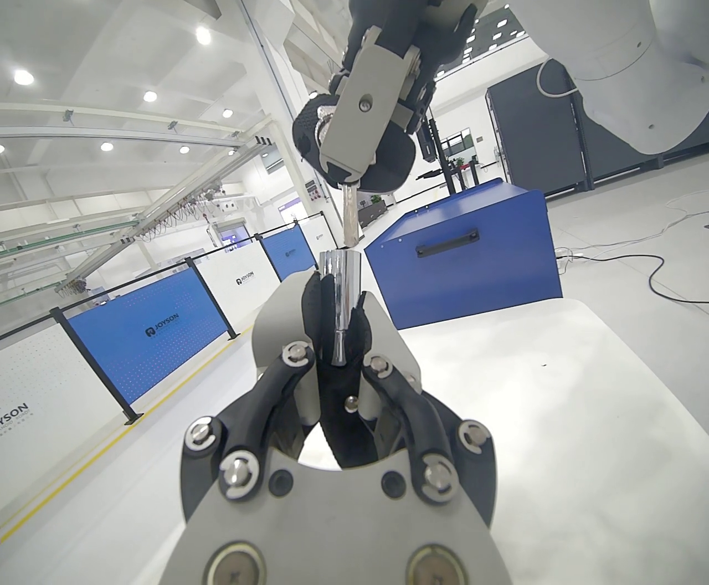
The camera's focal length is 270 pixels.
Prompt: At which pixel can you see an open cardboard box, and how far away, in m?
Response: I don't see the open cardboard box anywhere in the frame.

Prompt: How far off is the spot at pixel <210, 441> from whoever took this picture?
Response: 0.069 m.

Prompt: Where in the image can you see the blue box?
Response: <465, 260>

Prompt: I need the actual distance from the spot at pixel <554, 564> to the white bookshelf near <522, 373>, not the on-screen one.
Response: I can't spot any white bookshelf.

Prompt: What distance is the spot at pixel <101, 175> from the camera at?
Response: I'd estimate 4.466 m.

